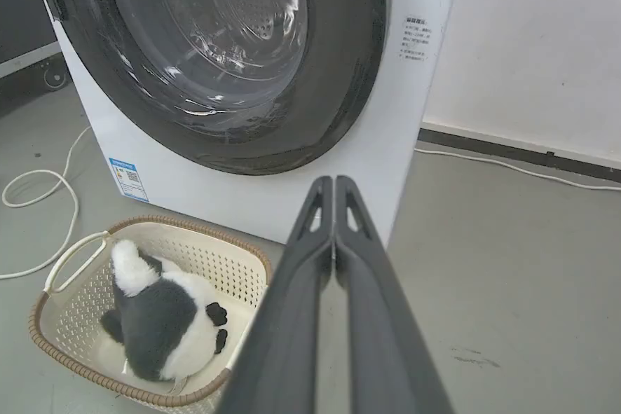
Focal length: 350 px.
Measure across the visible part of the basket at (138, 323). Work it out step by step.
Real size ≈ 25.0 cm
Edges: (110, 389), (183, 220)
Size in pixels = sqrt((183 - 110)^2 + (389 - 220)^2) = 184 px
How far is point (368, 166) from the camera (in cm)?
51.0
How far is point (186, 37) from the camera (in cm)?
53.0
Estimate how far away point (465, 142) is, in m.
1.023
